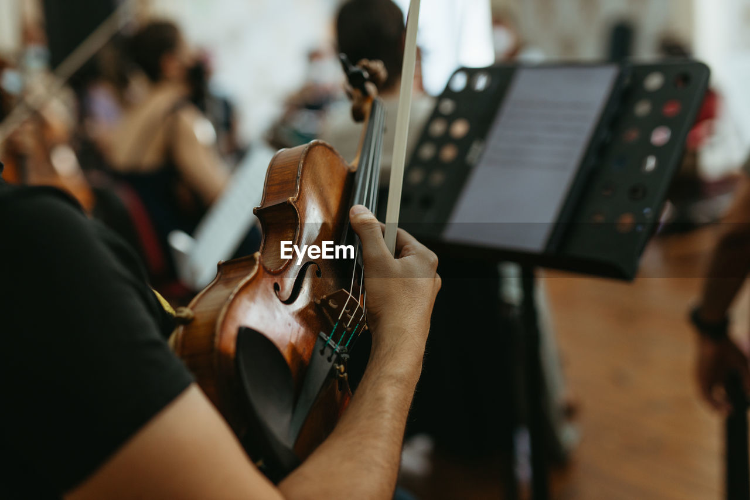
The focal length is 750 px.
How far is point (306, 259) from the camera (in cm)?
83.5
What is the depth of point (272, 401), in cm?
73.0
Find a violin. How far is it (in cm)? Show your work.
Position in the image: (290, 302)
Edges: (248, 452), (362, 61)
Size in pixels = sqrt((362 - 248)^2 + (452 - 61)^2) = 407 px
Actual size ≈ 42.9 cm
Distance from the camera = focal length * actual size / size in pixels = 750 * 42.9 / 407 = 79.1 cm
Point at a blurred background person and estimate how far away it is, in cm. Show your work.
Position in the image: (166, 138)
Edges: (155, 21), (173, 278)
Size in pixels = sqrt((173 - 155)^2 + (278 - 21)^2) = 258 px
Actual size ≈ 78.1 cm
Distance from the camera = focal length * actual size / size in pixels = 750 * 78.1 / 258 = 227.0 cm
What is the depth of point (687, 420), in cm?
205.8
